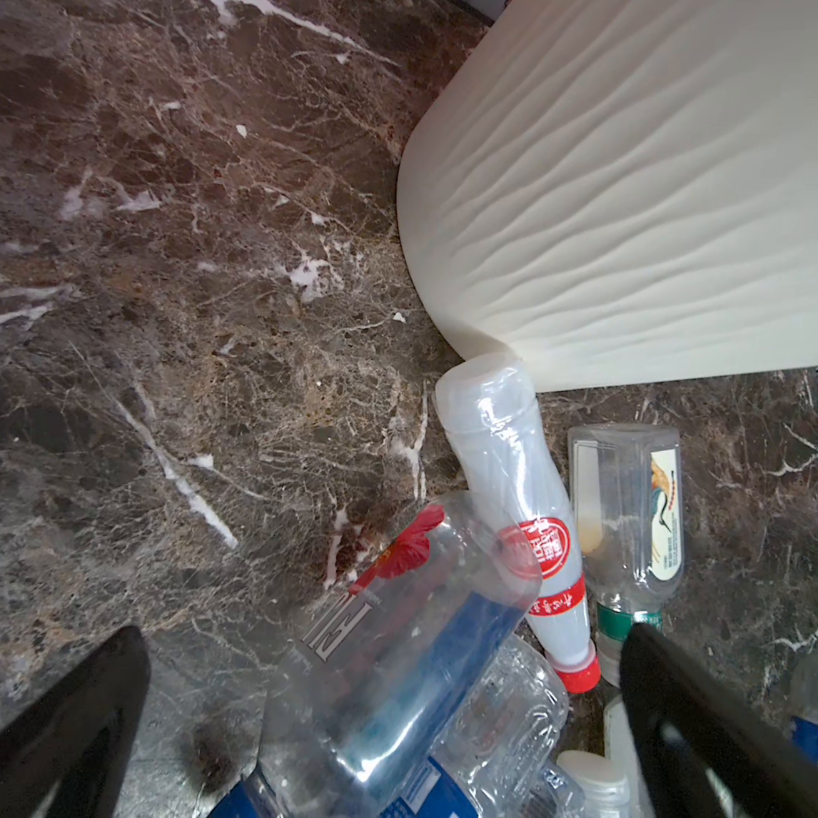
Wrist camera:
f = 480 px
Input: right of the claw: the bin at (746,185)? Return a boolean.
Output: true
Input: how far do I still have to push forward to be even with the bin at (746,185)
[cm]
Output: 10.3 centimetres
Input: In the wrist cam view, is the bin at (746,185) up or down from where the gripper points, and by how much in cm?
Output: 7.0 centimetres up
